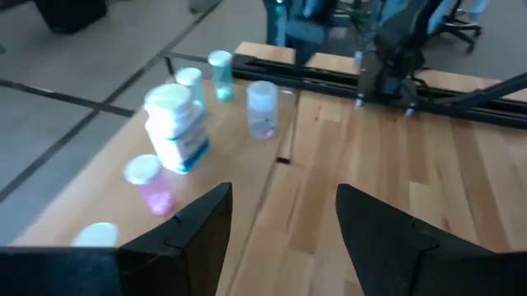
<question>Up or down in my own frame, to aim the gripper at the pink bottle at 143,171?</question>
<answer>Down.</answer>
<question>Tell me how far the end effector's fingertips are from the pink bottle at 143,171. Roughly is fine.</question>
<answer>Roughly 15 cm.</answer>
